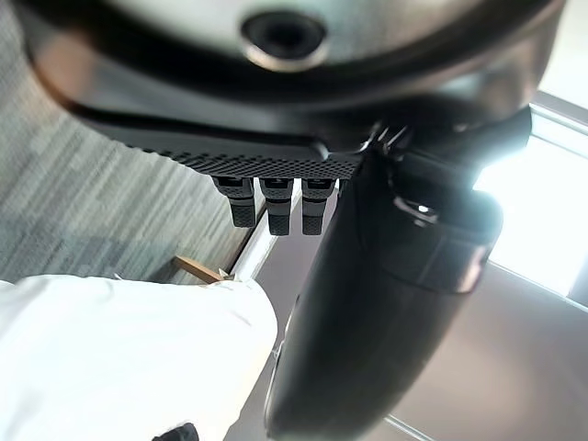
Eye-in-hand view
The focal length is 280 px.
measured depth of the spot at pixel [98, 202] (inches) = 38
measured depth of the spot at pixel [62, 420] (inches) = 11
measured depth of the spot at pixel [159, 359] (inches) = 17
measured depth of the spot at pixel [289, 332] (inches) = 3
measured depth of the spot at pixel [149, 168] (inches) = 43
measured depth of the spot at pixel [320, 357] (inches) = 3
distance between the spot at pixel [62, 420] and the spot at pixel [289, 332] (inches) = 13
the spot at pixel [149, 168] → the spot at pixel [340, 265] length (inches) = 49
